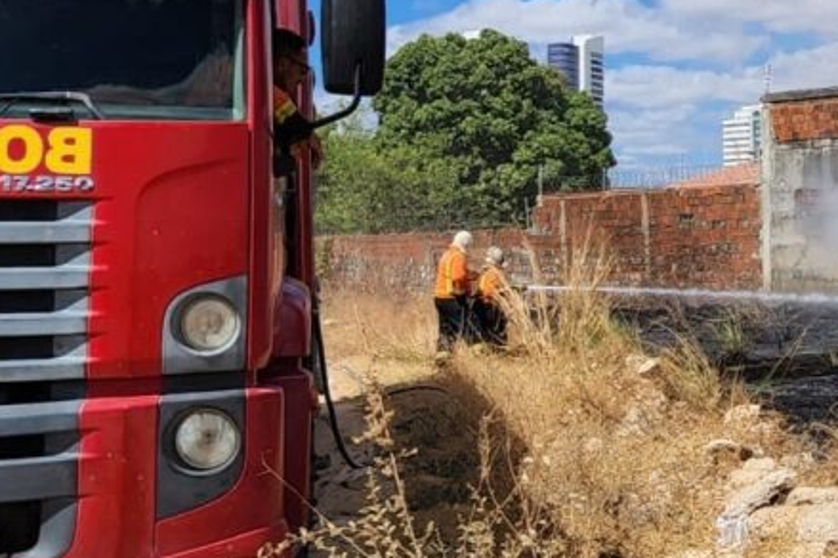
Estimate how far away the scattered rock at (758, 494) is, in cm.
528.9
